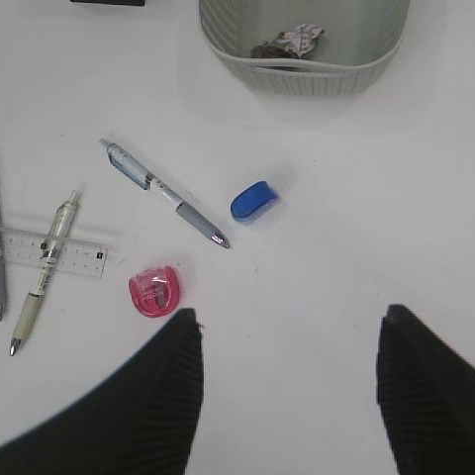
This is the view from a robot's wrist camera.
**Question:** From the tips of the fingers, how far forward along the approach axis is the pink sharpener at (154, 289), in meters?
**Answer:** 0.248 meters forward.

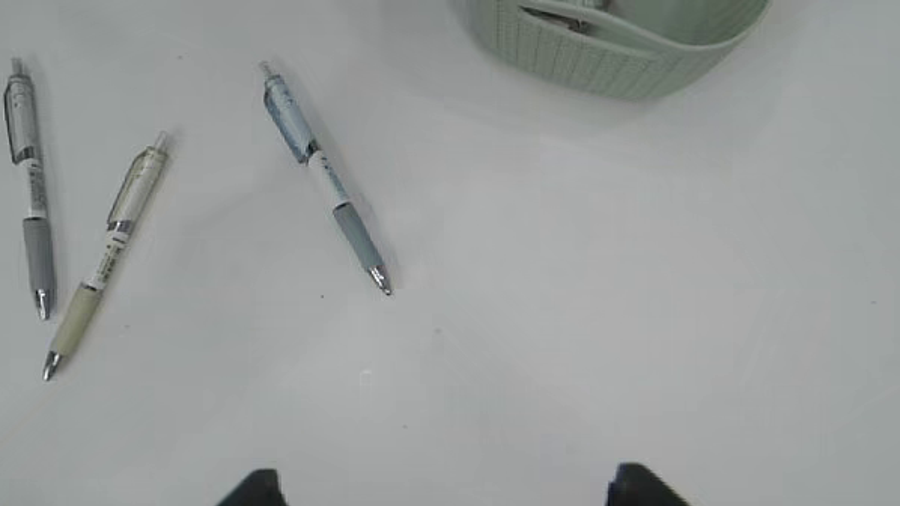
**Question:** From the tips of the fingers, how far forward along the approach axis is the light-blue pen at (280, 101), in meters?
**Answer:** 0.335 meters forward.

